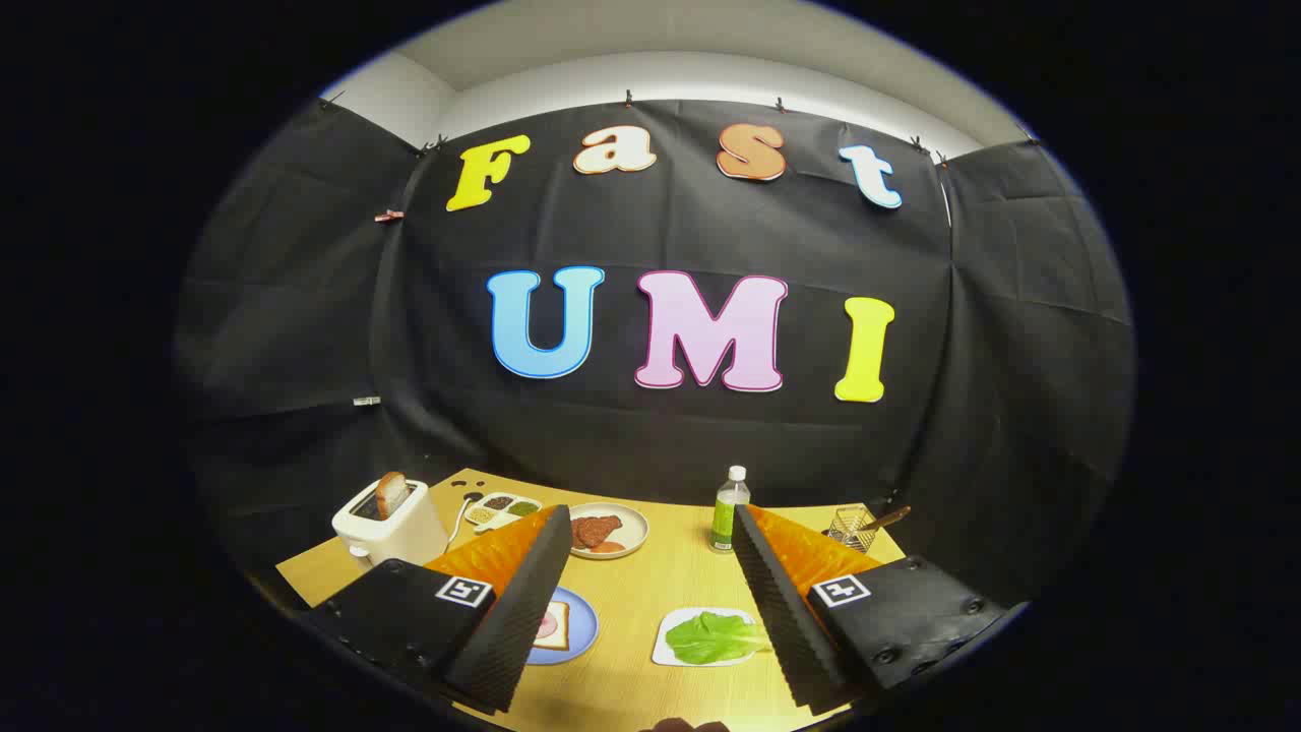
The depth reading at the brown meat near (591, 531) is 60.5 centimeters.
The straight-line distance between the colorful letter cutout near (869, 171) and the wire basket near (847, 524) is 111.8 centimeters.
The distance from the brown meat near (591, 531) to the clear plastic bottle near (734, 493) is 30.4 centimeters.
